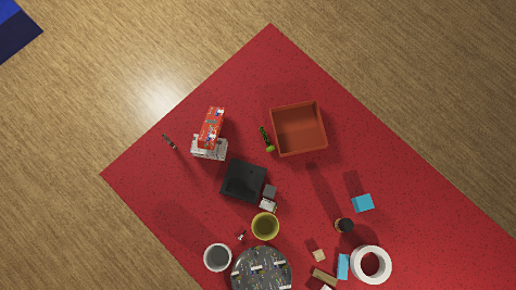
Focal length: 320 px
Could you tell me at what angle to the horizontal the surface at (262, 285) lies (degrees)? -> 0 deg
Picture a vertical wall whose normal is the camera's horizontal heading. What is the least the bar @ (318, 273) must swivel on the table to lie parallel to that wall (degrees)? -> 26 deg
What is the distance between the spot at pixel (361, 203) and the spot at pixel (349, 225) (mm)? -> 104 mm
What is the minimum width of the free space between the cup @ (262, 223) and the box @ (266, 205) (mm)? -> 20 mm
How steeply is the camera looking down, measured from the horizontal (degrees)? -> 75 deg
